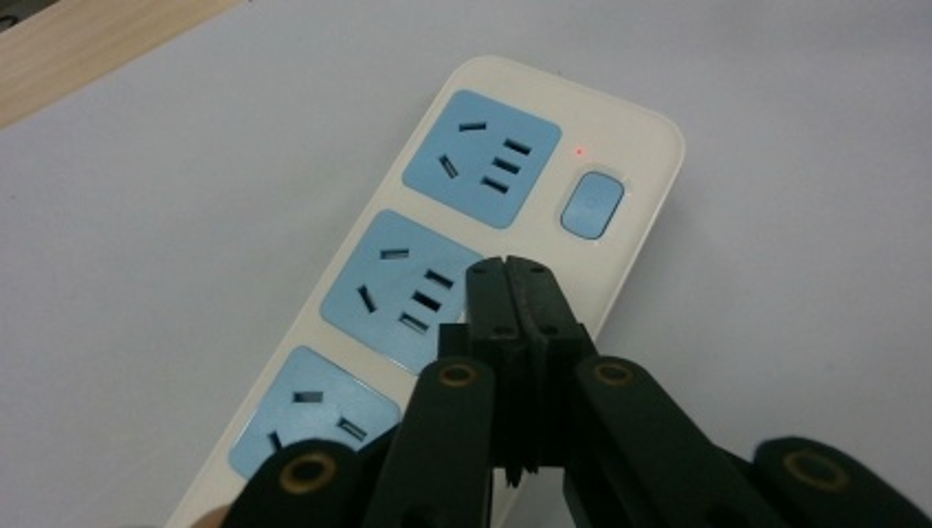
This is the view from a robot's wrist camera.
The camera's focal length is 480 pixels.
The blue switch has a width of 0.011 meters.
The distance separating the blue switch near column 587, row 214 and the power strip near column 533, row 174 is roughly 0.018 meters.
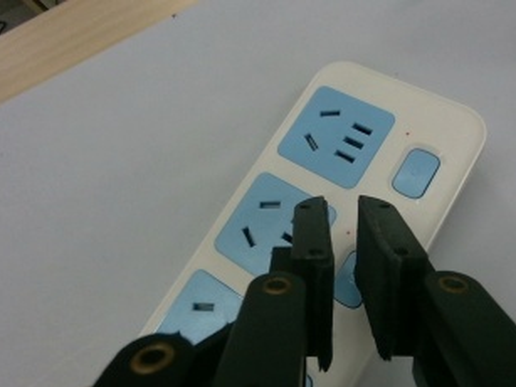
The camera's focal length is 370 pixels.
The distance separating the blue switch near column 415, row 174 and the power strip near column 375, row 138 is roughly 0.020 meters.
